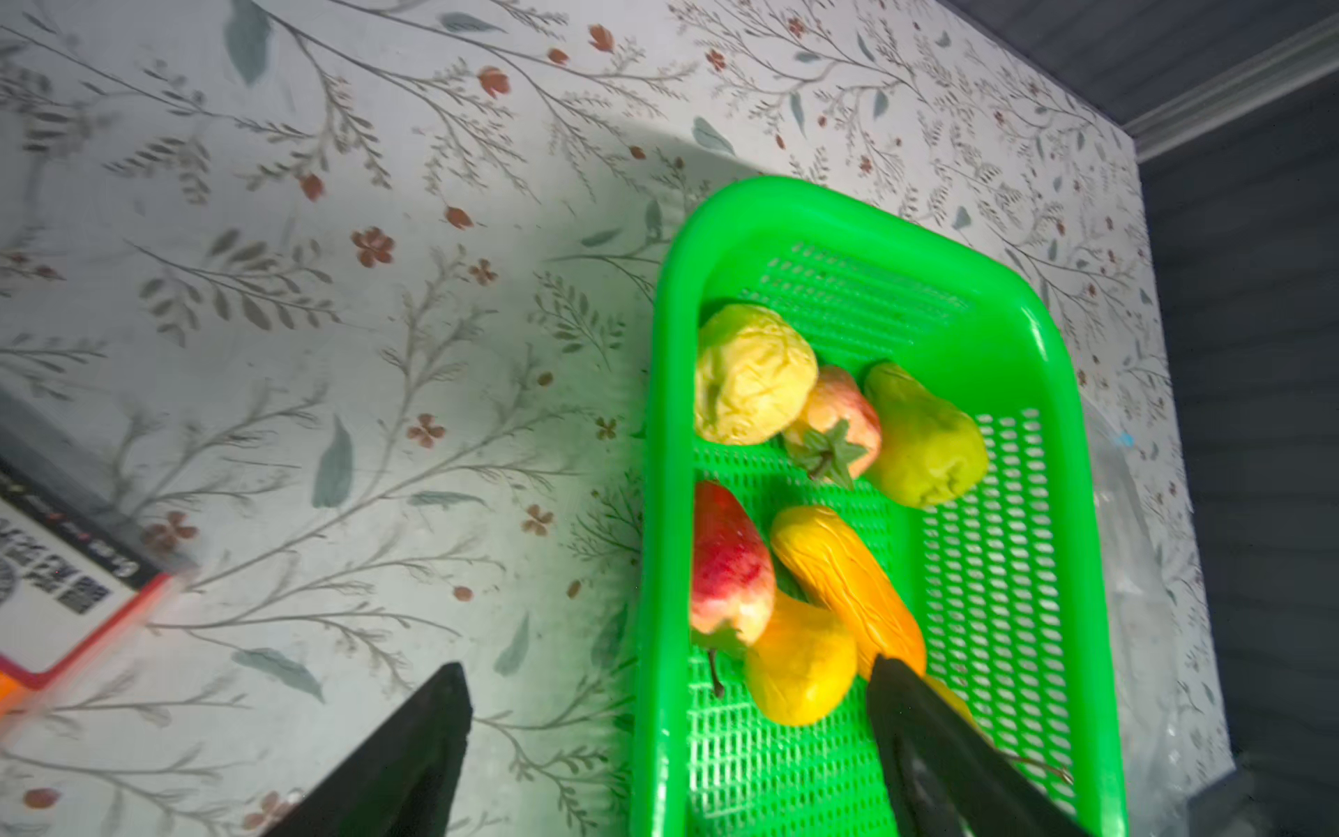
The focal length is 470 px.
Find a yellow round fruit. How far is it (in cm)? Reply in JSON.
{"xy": [802, 655], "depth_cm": 20.8}
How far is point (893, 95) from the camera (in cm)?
39.2
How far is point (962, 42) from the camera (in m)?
0.451
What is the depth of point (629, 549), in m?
0.241
